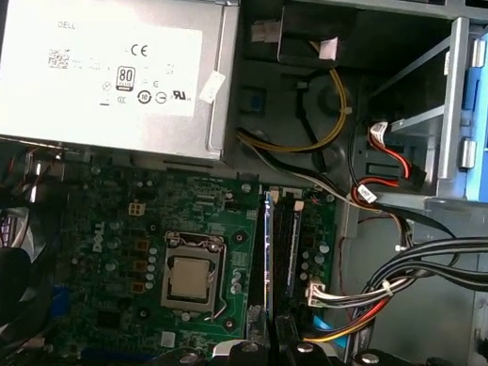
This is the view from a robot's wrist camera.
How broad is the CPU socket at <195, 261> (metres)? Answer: 0.050 metres
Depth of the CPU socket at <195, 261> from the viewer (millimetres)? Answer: 316 millimetres
